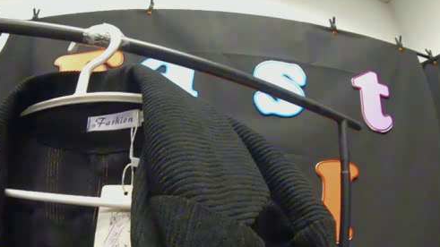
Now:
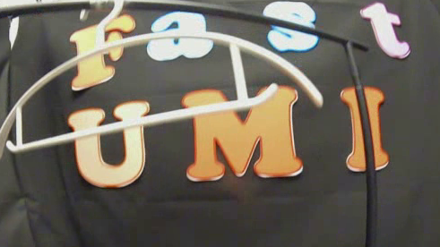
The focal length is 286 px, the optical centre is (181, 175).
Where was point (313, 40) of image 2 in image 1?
[297, 108]
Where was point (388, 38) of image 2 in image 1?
[373, 110]
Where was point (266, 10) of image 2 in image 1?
[257, 69]
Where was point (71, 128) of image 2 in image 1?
hidden
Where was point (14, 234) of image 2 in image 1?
out of view
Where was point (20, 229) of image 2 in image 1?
out of view
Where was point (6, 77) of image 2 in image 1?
out of view
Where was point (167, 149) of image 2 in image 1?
hidden
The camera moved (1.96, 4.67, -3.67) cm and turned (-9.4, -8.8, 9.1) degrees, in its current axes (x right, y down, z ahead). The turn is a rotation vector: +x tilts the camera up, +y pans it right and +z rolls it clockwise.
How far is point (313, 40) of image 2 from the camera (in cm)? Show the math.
Match in image 1: (297, 108)
Lens distortion: too large to triangulate
Depth ≈ 83.2 cm
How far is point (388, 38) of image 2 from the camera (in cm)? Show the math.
Match in image 1: (373, 110)
Lens distortion: too large to triangulate
Depth ≈ 73.5 cm
